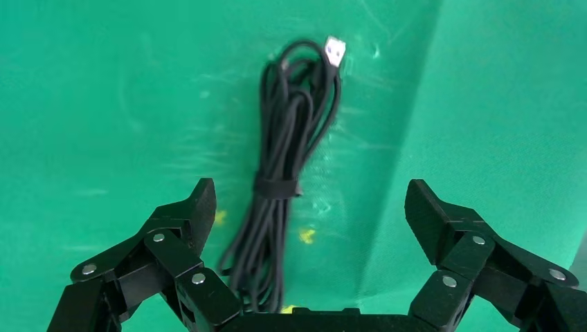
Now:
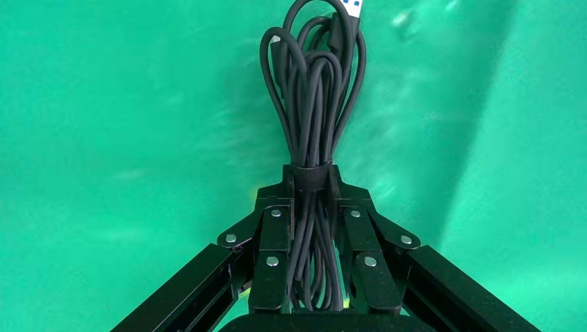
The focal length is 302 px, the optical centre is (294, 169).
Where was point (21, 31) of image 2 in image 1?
out of view
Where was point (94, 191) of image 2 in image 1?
[51, 208]
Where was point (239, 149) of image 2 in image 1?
[192, 170]
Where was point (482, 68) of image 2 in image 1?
[401, 107]
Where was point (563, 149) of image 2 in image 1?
[467, 175]
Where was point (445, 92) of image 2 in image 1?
[372, 125]
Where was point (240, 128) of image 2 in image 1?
[194, 151]
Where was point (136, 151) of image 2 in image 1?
[95, 170]
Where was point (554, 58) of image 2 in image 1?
[456, 101]
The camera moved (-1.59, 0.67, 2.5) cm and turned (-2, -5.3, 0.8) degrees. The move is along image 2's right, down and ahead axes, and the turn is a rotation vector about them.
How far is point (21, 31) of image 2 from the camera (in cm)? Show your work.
In image 1: out of view, so can't triangulate
Depth ≈ 17.4 cm
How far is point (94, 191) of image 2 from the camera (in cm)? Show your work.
In image 1: (51, 208)
Lens distortion: small
Without the rotation = (51, 208) rotated by (2, 5.3, -0.8) degrees = (95, 198)
Disparity in y = 198 − 191 = 7 px, too small to triangulate
Depth ≈ 19.6 cm
